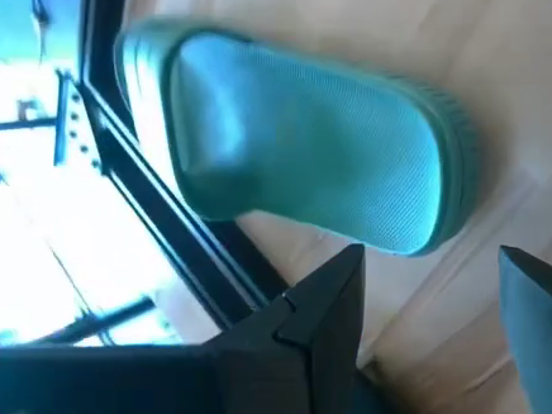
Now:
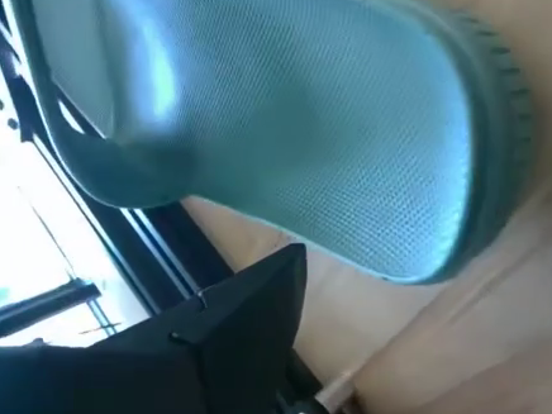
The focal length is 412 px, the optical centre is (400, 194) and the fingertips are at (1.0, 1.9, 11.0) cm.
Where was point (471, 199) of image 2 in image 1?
[443, 204]
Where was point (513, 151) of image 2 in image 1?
[468, 169]
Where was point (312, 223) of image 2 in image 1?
[341, 222]
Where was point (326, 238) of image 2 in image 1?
[351, 231]
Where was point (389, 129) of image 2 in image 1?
[391, 159]
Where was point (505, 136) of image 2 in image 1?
[462, 160]
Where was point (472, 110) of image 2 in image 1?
[442, 150]
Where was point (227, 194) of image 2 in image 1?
[283, 207]
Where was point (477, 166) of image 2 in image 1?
[445, 178]
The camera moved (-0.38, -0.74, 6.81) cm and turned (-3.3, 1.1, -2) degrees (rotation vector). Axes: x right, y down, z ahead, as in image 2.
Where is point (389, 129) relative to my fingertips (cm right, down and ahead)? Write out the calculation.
In image 1: (391, 159)
Lens distortion: small
Without the rotation = (391, 159) rotated by (3.3, -1.1, 2) degrees = (385, 134)
Shift in y = 134 - 129 = 5 px, too small to triangulate
Estimated depth ≈ 11.3 cm
Right of the camera = (x - centre x) * depth / focal length = (389 - 400) * 11.3 / 412 = -0.3 cm
Down from the camera = (y - centre y) * depth / focal length = (129 - 194) * 11.3 / 412 = -1.8 cm
Offset = (right, down, depth) - fingertips = (-0.3, -1.8, 11.3) - (1.0, 1.9, 11.0) = (-1.3, -3.7, 0.3) cm
Is that point where the fingertips would close? no
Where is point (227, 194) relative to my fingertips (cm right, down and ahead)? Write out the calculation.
In image 1: (283, 207)
Lens distortion: small
Without the rotation = (283, 207) rotated by (3.3, -1.1, 2) degrees = (274, 179)
Shift in x = 274 - 227 = 47 px
Pixels from centre = 274 - 400 = -126 px
Depth = (focal length * move right - pixels from centre * move ahead) / shift = (412 * (-0.38) - (-126) * 6.81) / 47 = (-156.56 - (-858.06)) / 47 = 701.5 / 47 = 14.9 cm
Right of the camera = (x - centre x) * depth / focal length = (227 - 400) * 14.9 / 412 = -6.3 cm
Down from the camera = (y - centre y) * depth / focal length = (194 - 194) * 14.9 / 412 = 0.0 cm
Offset = (right, down, depth) - fingertips = (-6.3, 0.0, 14.9) - (1.0, 1.9, 11.0) = (-7.3, -1.9, 3.9) cm
Is that point where the fingertips would close? no
